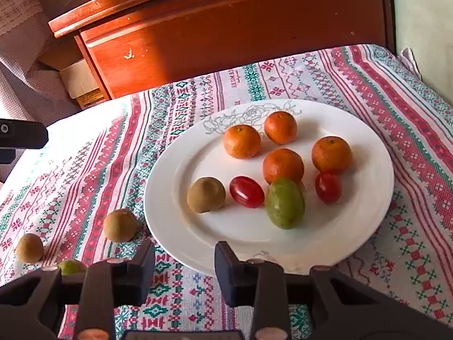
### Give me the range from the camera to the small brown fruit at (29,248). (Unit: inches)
Roughly 9.9 in.

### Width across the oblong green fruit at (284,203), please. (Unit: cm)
Roughly 2.7 cm.

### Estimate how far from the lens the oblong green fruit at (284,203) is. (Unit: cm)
Roughly 18.7 cm.

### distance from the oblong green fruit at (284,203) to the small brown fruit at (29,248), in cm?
Roughly 22.3 cm.

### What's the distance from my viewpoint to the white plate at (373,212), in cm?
Roughly 17.1 cm.

